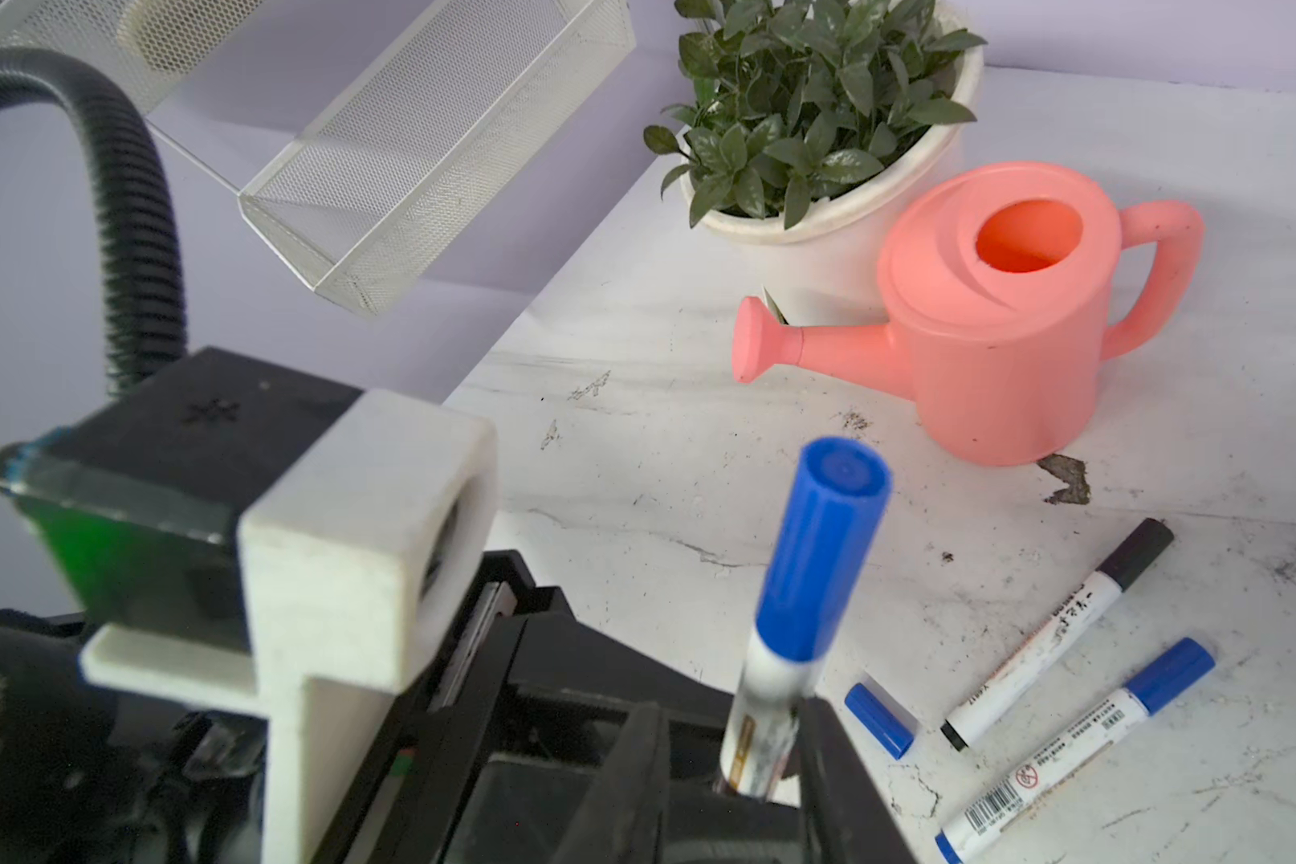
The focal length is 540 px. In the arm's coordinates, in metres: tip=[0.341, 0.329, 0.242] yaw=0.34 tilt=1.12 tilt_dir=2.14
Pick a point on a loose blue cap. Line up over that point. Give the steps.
Loose blue cap: pixel (881, 720)
Going straight down, the gripper lands at: (913, 785)
Offset right in the picture ≈ -0.009 m
Offset up in the picture ≈ 0.025 m
Picture right, in the arm's axes = (cos(yaw), sin(yaw)) = (cos(0.34), sin(0.34)) = (0.943, 0.333)
Picture up, in the arm's axes = (-sin(yaw), cos(yaw)) = (-0.333, 0.943)
Move = offset right × picture right + offset up × picture up = -0.009 × (0.943, 0.333) + 0.025 × (-0.333, 0.943) = (-0.017, 0.021) m
Target = tip + move = (0.341, 0.329) + (-0.017, 0.021) = (0.324, 0.350) m
Length of the move = √((-0.017)² + 0.021²) = 0.027 m
Already lined up (within 0.02 m)? 0.027 ≥ 0.02, so no
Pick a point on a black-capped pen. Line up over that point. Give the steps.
Black-capped pen: pixel (1056, 636)
Going straight down, the gripper lands at: (913, 785)
Offset right in the picture ≈ 0.077 m
Offset up in the picture ≈ 0.051 m
Picture right, in the arm's axes = (cos(yaw), sin(yaw)) = (cos(0.34), sin(0.34)) = (0.943, 0.333)
Picture up, in the arm's axes = (-sin(yaw), cos(yaw)) = (-0.333, 0.943)
Move = offset right × picture right + offset up × picture up = 0.077 × (0.943, 0.333) + 0.051 × (-0.333, 0.943) = (0.056, 0.074) m
Target = tip + move = (0.341, 0.329) + (0.056, 0.074) = (0.397, 0.403) m
Length of the move = √(0.056² + 0.074²) = 0.093 m
Already lined up (within 0.02 m)? 0.093 ≥ 0.02, so no
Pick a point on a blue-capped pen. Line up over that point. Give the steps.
Blue-capped pen: pixel (1082, 736)
Going straight down, the gripper lands at: (913, 785)
Offset right in the picture ≈ 0.075 m
Offset up in the picture ≈ 0.014 m
Picture right, in the arm's axes = (cos(yaw), sin(yaw)) = (cos(0.34), sin(0.34)) = (0.943, 0.333)
Picture up, in the arm's axes = (-sin(yaw), cos(yaw)) = (-0.333, 0.943)
Move = offset right × picture right + offset up × picture up = 0.075 × (0.943, 0.333) + 0.014 × (-0.333, 0.943) = (0.066, 0.038) m
Target = tip + move = (0.341, 0.329) + (0.066, 0.038) = (0.407, 0.367) m
Length of the move = √(0.066² + 0.038²) = 0.076 m
Already lined up (within 0.02 m)? 0.076 ≥ 0.02, so no
